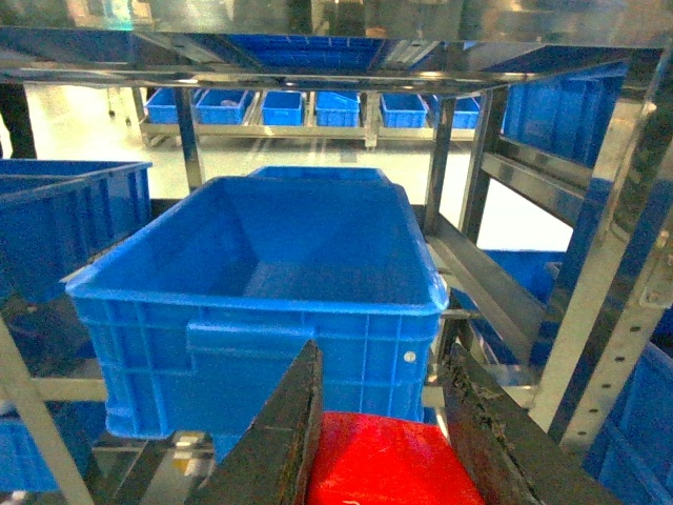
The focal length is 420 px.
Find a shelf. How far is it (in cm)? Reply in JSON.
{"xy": [610, 316], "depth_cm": 51.1}
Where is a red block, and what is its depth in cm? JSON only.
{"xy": [379, 463], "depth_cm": 7.8}
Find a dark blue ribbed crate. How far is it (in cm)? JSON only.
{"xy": [263, 284], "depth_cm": 71.8}
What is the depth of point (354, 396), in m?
0.373
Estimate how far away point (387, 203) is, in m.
0.719
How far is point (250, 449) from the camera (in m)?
0.067
